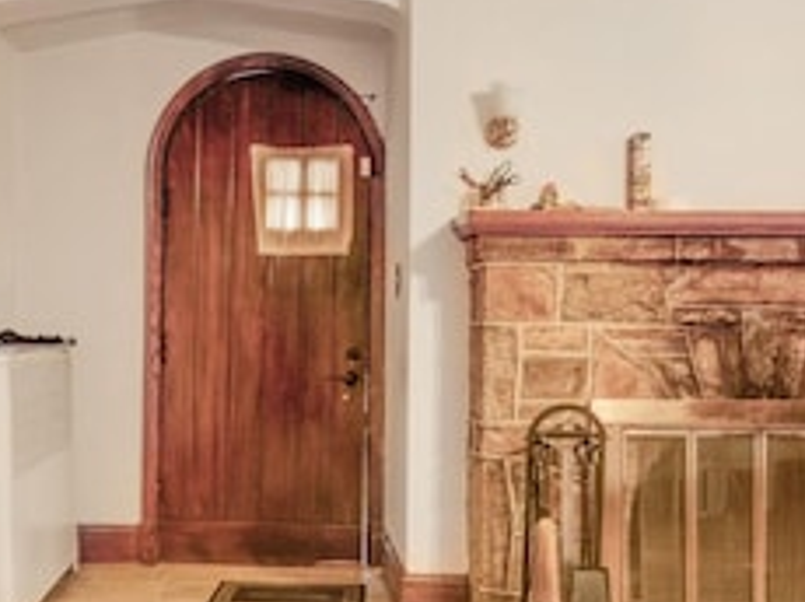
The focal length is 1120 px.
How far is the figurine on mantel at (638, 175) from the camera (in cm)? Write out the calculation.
Edges: (637, 131), (639, 210)
Actual size ≈ 28.6 cm
Size in the image = √((639 - 637)² + (210 - 131)²) = 79 px
Distance = focal length × actual size / size in the image = 1120 × 28.6 / 79 = 405.5 cm
